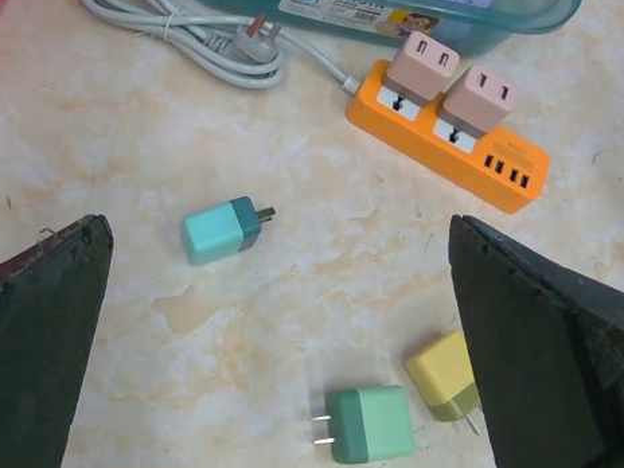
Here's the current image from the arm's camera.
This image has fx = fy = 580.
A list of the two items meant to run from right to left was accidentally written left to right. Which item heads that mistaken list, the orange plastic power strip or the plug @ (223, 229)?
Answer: the plug
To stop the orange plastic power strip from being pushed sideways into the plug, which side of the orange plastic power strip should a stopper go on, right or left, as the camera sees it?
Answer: left
